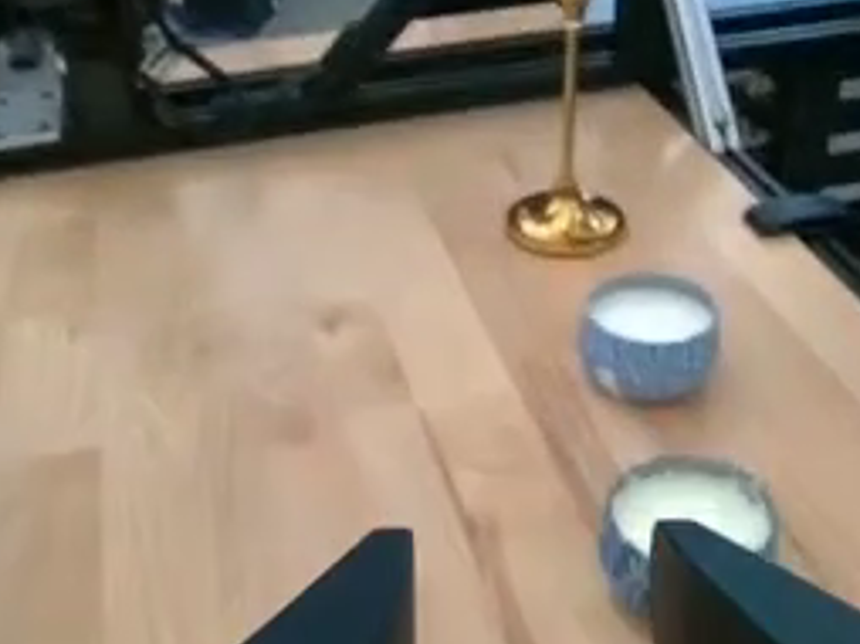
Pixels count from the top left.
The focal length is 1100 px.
<question>To hide the blue-patterned candle tin seen at (x=651, y=323), which half of the photo should you cover, the right or left?</question>
<answer>Right.</answer>
<question>I want a half-size crop that includes the blue-patterned candle tin seen at (x=651, y=323). Which half do I discard, left or right?</question>
<answer>Left.</answer>
